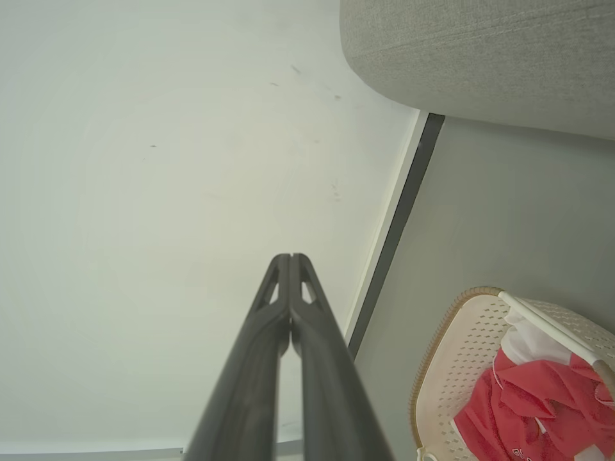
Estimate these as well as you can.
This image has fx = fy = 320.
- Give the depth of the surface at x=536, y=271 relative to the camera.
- 43.5 cm
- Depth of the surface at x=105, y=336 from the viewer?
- 70.5 cm
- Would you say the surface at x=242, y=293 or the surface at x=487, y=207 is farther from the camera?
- the surface at x=242, y=293
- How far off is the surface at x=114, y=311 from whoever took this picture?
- 68.9 cm
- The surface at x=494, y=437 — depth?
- 41.8 cm
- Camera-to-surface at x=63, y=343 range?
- 68.3 cm
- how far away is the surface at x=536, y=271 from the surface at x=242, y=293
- 57.8 cm
